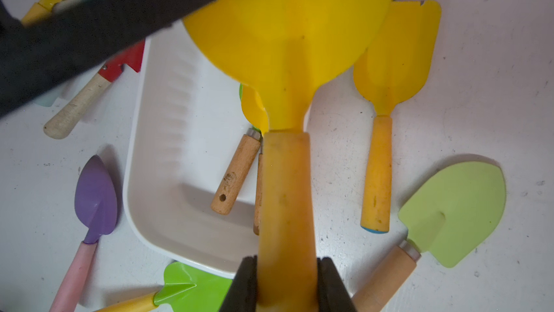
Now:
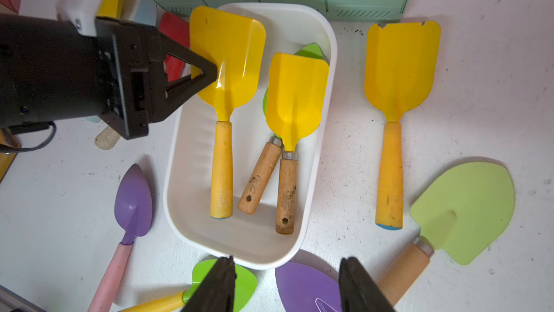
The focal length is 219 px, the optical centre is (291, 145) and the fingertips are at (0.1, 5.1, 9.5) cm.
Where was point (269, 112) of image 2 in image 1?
[246, 101]
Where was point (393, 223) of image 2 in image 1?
[379, 227]
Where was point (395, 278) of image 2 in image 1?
[380, 285]
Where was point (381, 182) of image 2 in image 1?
[368, 181]
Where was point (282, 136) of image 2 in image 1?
[261, 127]
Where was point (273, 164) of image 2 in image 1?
[251, 160]
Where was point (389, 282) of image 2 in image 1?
[374, 289]
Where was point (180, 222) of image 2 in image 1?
[144, 224]
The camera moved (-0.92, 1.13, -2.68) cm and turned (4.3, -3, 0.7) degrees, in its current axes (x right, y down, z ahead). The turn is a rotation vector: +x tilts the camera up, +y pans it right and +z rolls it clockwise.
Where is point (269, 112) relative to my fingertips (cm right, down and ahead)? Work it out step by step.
Same point in image 1: (246, 101)
Lens distortion: small
Without the rotation = (246, 101) rotated by (-4.3, 3, -0.7) degrees = (258, 119)
Shift in x = 258 − 269 = -11 px
Pixels from centre = 258 − 291 = -33 px
Depth = (focal length × move right − pixels from centre × move ahead) ÷ shift = (219 × (-0.92) − (-33) × (-2.68)) ÷ (-11) = (-201.48 − 88.44) ÷ (-11) = -289.92 ÷ (-11) = 26.4 cm
Right of the camera ≈ -2.7 cm
Down from the camera ≈ -3.6 cm
Offset = (right, down, depth) − fingertips = (-2.7, -3.6, 26.4) − (0.1, 5.1, 9.5) = (-2.8, -8.7, 16.9) cm
Would closing now pinch that exact spot? no
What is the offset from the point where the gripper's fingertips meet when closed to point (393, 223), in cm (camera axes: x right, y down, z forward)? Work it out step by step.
Same point in image 1: (379, 227)
Lens distortion: small
Without the rotation = (379, 227) rotated by (-4.3, 3, -0.7) degrees = (397, 247)
Shift in y = 247 − 223 = 24 px
Pixels from centre = 247 − 145 = 102 px
Depth = (focal length × move down − pixels from centre × move ahead) ÷ shift = (219 × 1.13 − 102 × (-2.68)) ÷ 24 = (247.47 − (-273.36)) ÷ 24 = 520.83 ÷ 24 = 21.7 cm
Right of the camera ≈ 10.1 cm
Down from the camera ≈ 7.2 cm
Offset = (right, down, depth) − fingertips = (10.1, 7.2, 21.7) − (0.1, 5.1, 9.5) = (10.0, 2.1, 12.2) cm
Would closing now pinch that exact spot? no
